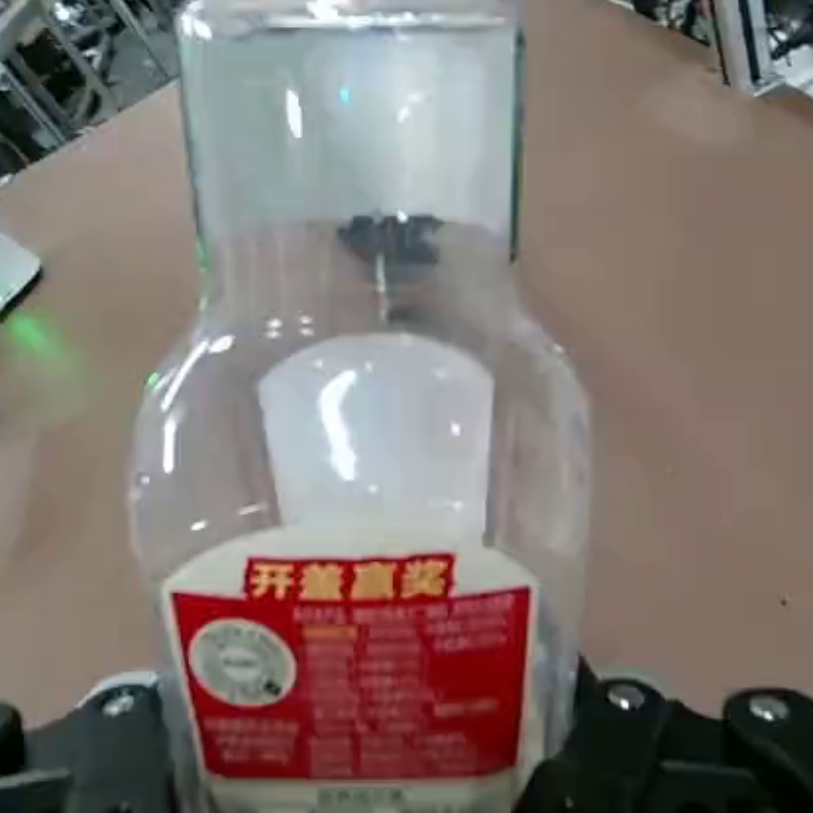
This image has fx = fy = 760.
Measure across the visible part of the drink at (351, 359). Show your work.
True span ~ 5.9 cm
Opposite edges: (171, 359), (564, 359)
Span in the image = 564 - 171 = 393 px
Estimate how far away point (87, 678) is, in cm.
56.9
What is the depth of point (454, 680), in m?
0.102
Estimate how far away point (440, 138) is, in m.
0.105
